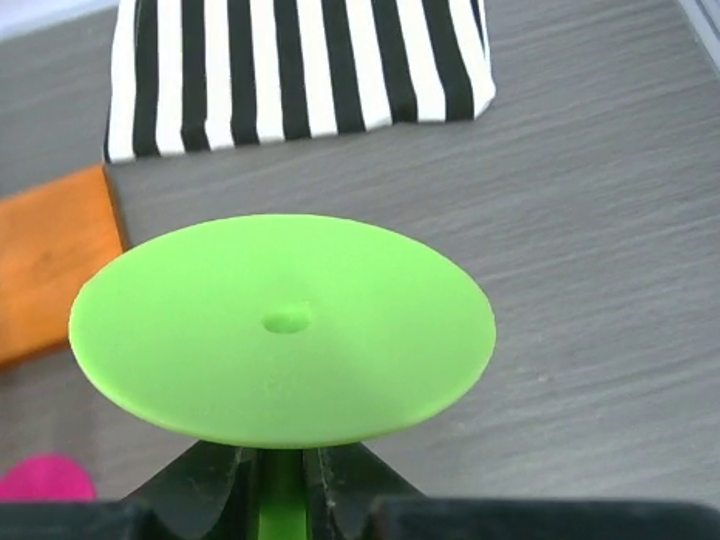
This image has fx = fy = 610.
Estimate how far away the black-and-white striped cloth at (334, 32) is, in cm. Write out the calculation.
True size ≈ 28.9 cm
Opposite edges: (112, 60), (484, 14)
Size in pixels = sqrt((484 - 112)^2 + (60 - 14)^2) = 375 px
Depth = focal length * true size / size in pixels = 610 * 28.9 / 375 = 47.0 cm
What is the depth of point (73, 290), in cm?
41.0
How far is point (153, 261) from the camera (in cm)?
12.1
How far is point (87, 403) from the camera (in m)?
0.40
